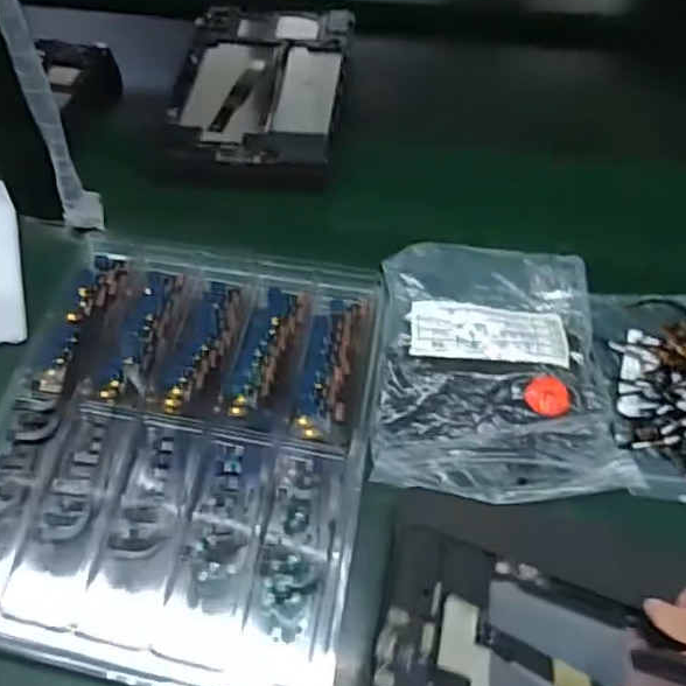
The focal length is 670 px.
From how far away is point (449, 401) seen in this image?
0.432 metres

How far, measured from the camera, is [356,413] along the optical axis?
408mm

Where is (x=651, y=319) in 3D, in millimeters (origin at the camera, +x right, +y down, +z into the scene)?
(205, -15, 494)

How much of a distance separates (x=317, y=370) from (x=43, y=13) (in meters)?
0.550

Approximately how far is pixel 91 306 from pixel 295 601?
23.4 cm

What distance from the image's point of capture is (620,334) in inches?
19.09

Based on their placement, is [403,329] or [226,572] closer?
[226,572]

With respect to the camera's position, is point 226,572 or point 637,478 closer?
point 226,572

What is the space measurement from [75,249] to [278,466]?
0.223 metres

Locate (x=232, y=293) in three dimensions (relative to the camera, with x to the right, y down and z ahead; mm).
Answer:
(-79, -34, 464)

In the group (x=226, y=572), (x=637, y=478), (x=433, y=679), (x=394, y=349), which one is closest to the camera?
(x=433, y=679)

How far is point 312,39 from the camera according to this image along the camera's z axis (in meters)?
0.668

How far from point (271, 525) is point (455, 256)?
224 mm

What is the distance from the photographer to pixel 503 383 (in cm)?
43.5

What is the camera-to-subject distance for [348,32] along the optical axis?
670 mm

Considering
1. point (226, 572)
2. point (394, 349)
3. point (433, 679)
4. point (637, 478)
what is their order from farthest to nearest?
1. point (394, 349)
2. point (637, 478)
3. point (226, 572)
4. point (433, 679)

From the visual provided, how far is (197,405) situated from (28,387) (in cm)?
10.6

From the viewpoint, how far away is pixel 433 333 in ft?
1.457

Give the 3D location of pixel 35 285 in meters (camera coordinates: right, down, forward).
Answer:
(-0.227, -0.042, 0.470)

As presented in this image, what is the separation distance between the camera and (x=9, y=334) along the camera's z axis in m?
0.458

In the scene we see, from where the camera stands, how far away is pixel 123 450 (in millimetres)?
382

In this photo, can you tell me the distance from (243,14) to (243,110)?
0.155 metres

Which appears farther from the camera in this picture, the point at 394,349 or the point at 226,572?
the point at 394,349
